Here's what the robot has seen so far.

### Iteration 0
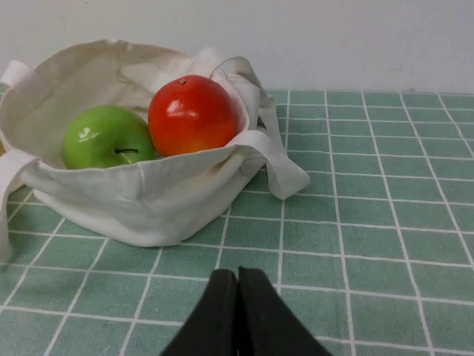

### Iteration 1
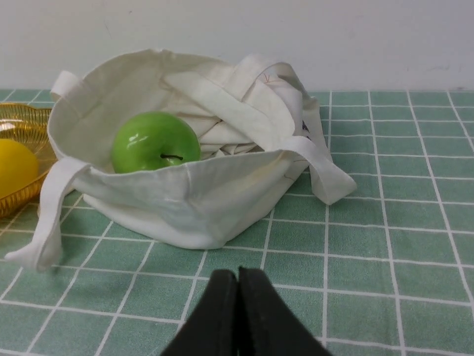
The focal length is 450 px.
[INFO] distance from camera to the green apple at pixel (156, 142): 0.389 meters
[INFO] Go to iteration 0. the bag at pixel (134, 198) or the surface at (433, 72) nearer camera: the bag at pixel (134, 198)
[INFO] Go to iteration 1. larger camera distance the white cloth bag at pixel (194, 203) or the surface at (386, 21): the surface at (386, 21)
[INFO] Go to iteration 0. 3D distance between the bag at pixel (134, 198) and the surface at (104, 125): 0.110 meters
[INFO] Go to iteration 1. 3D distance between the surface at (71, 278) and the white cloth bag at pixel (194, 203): 0.132 meters
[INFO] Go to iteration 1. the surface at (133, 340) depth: 0.308 meters
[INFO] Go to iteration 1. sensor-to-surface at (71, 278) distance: 0.360 meters
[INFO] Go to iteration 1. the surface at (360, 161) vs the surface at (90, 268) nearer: the surface at (90, 268)
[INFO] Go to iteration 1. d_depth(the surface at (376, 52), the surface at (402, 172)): 0.138 meters
